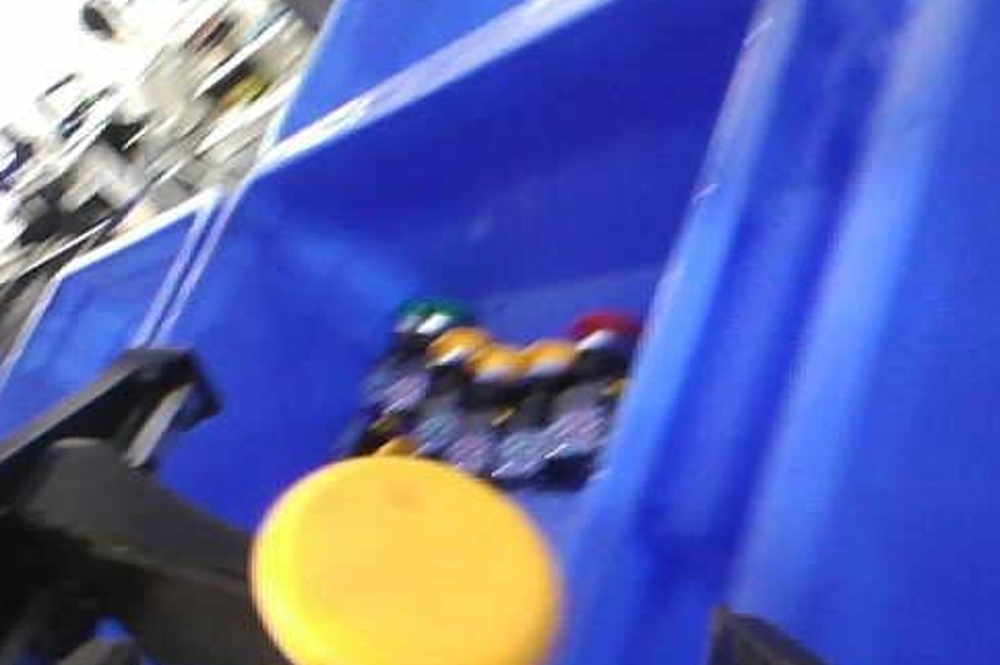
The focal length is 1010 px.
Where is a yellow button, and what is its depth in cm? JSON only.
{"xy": [405, 587], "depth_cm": 12.2}
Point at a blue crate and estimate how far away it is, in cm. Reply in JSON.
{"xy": [108, 298], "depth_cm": 98.8}
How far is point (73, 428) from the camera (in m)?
0.208
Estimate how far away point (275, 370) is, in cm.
64.7
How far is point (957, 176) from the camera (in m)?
0.225
